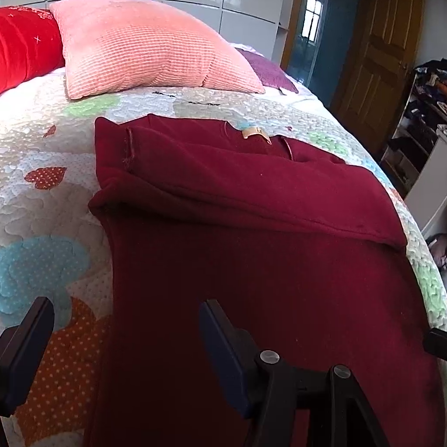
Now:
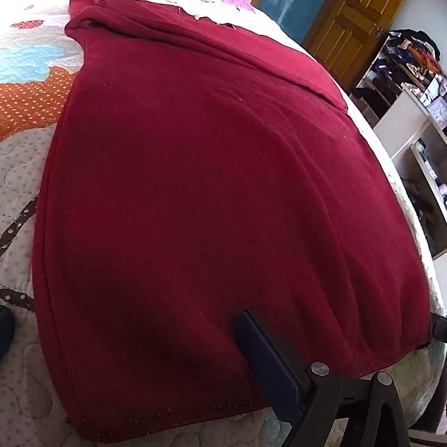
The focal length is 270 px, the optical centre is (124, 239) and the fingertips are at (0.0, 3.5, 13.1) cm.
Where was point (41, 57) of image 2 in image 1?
[60, 269]
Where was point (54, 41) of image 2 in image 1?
[77, 229]
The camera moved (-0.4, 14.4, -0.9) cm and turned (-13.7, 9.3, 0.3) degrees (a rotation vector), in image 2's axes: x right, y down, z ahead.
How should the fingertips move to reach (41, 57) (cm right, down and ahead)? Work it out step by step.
In image 1: (60, 269)
Lens distortion: too large to triangulate
Depth ≈ 19.8 cm
Right of the camera ≈ -7.6 cm
Down from the camera ≈ -16.7 cm
Offset = (right, down, depth) − fingertips = (-7.6, -16.7, 19.8) − (0.0, 3.5, 13.1) = (-7.6, -20.2, 6.7) cm
Between the fingers? no
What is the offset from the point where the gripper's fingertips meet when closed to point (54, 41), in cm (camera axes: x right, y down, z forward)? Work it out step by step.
In image 1: (77, 229)
Lens distortion: too large to triangulate
Depth ≈ 21.9 cm
Right of the camera ≈ -7.3 cm
Down from the camera ≈ -20.6 cm
Offset = (right, down, depth) − fingertips = (-7.3, -20.6, 21.9) − (0.0, 3.5, 13.1) = (-7.3, -24.1, 8.8) cm
Between the fingers? no
